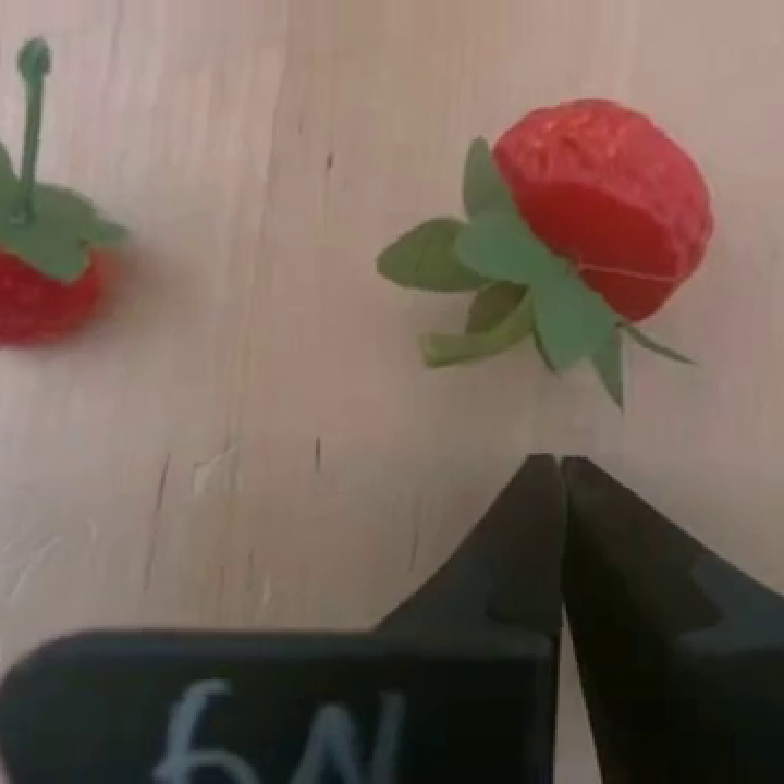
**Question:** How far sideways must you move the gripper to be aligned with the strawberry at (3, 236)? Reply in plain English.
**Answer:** Laterally, the strawberry at (3, 236) lies away from the gripper tips by 7.3 centimetres to the left.

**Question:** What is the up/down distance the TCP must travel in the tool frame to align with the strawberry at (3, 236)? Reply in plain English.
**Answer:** The gripper's vertical error to the strawberry at (3, 236), expressed in its own frame, is 4.2 centimetres up.

